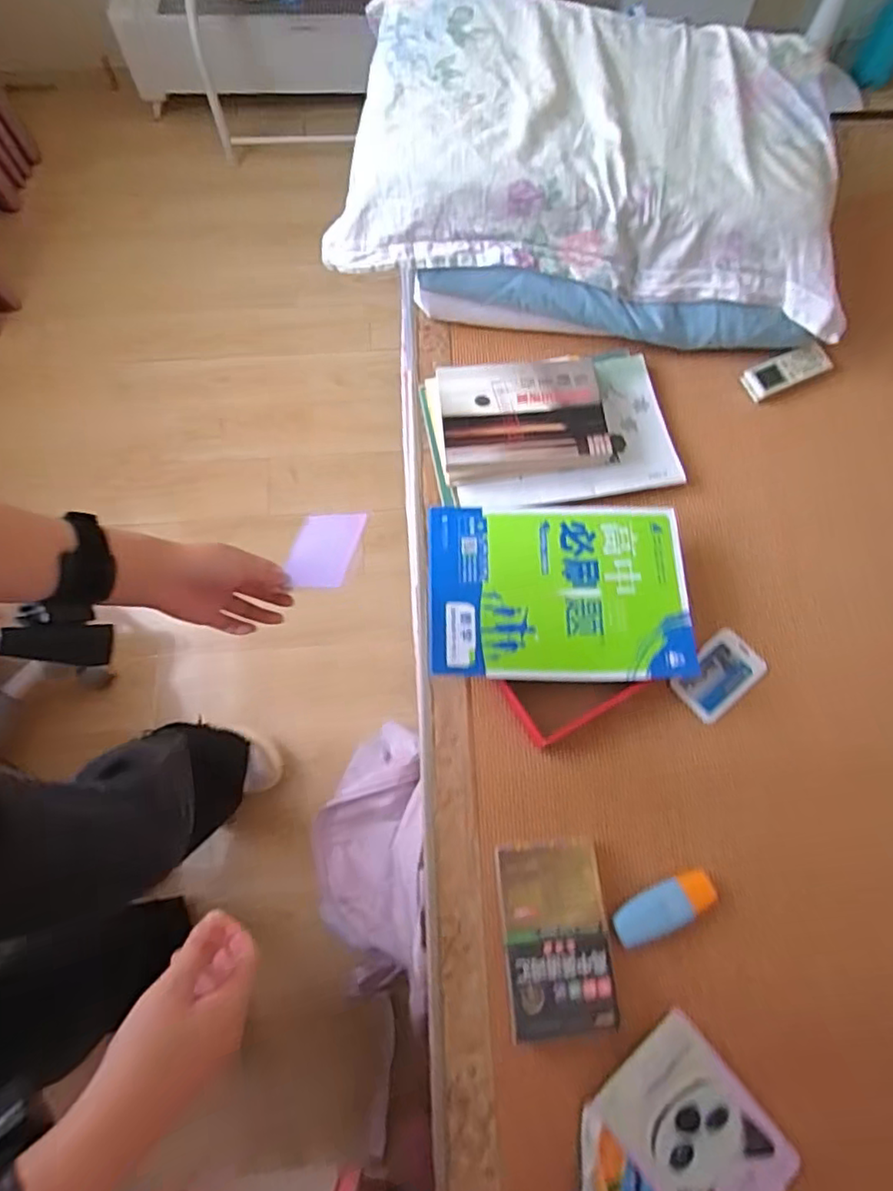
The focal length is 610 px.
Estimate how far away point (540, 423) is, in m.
0.79
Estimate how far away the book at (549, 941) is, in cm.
61.1
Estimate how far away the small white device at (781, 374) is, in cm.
87.4
